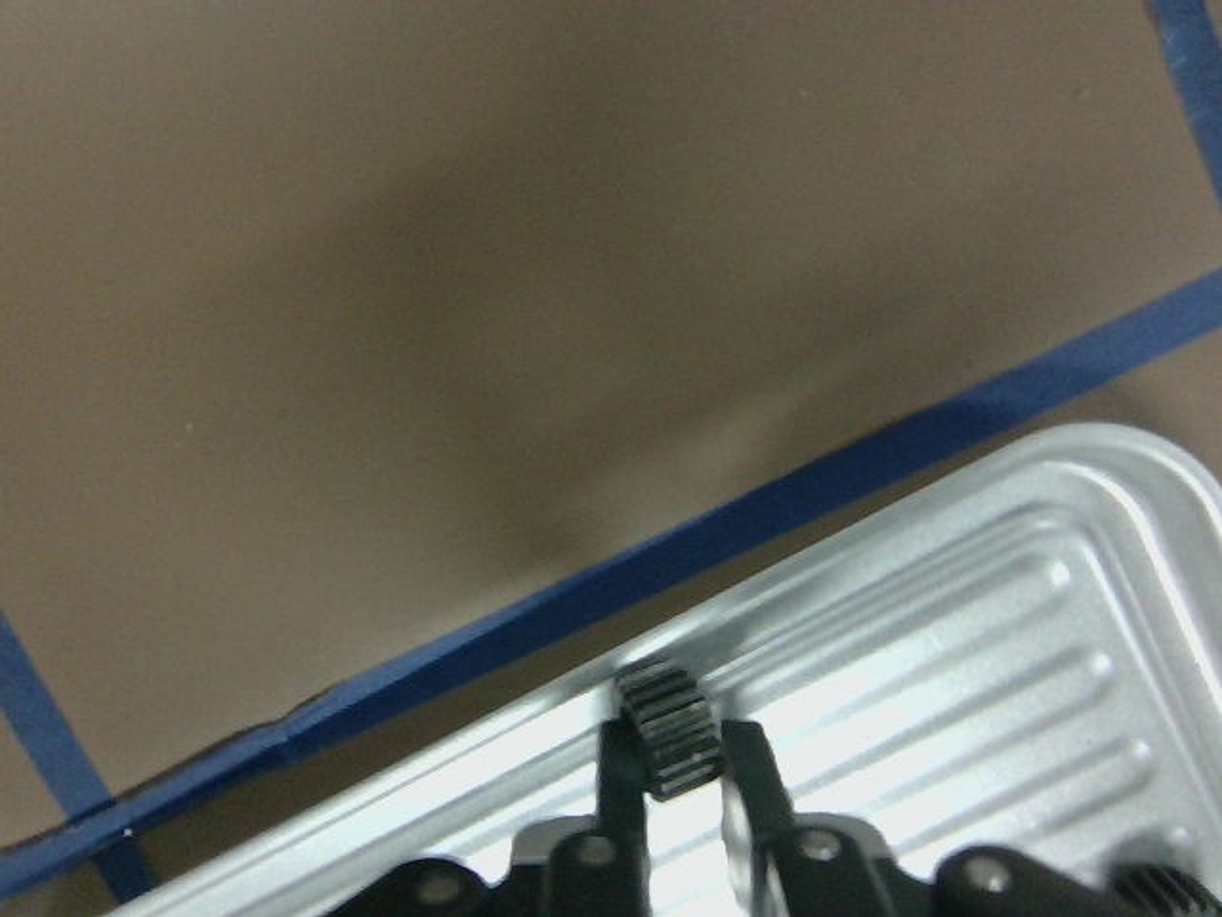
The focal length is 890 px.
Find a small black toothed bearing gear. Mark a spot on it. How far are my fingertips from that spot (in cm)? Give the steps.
Where the fingertips would meet: pixel (680, 778), depth ≈ 16.0 cm
Small black toothed bearing gear: pixel (663, 705), depth ≈ 14.9 cm
Ahead = object depth - fingertip depth = 14.9 - 16.0 = -1.1 cm
Right of the fingertips ≈ -0.4 cm
Down from the fingertips ≈ -1.6 cm
Distance = sqrt(ahead^2 + right^2 + down^2) = sqrt((-1.1)^2 + (-0.4)^2 + (-1.6)^2) = 2.0 cm
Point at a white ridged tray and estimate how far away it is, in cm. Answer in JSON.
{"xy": [978, 667], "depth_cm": 16.3}
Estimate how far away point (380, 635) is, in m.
0.165
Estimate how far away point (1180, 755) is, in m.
0.166
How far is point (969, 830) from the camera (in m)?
0.167
